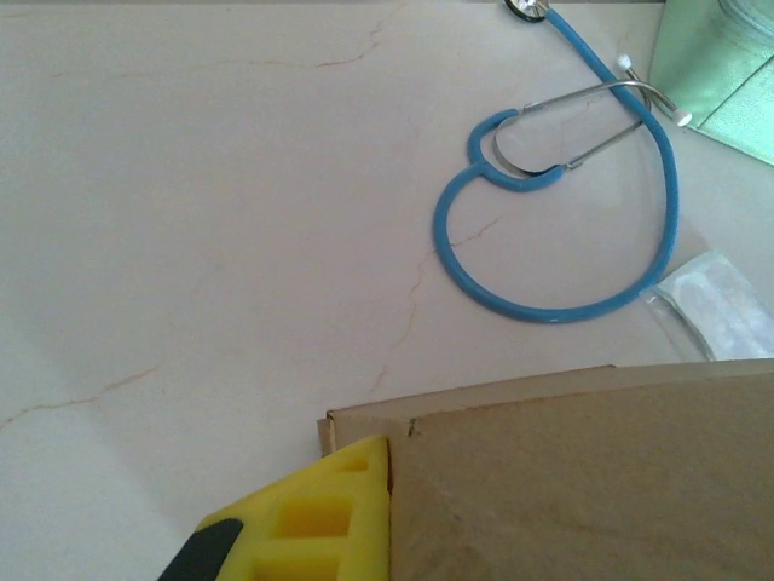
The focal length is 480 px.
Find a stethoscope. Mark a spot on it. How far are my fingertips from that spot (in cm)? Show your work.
Where the fingertips would meet: at (395, 467), depth ≈ 9.4 cm
Stethoscope: at (525, 314), depth ≈ 29.5 cm
Ahead = object depth - fingertip depth = 29.5 - 9.4 = 20.1 cm
Right of the fingertips ≈ 8.4 cm
Down from the fingertips ≈ -2.0 cm
Straight-line distance = √(ahead² + right² + down²) = √(20.1² + 8.4² + (-2.0)²) = 21.9 cm
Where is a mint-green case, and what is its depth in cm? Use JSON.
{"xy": [714, 57], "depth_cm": 34.5}
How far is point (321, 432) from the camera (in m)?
0.246
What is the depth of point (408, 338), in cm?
28.2
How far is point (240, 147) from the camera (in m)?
0.316
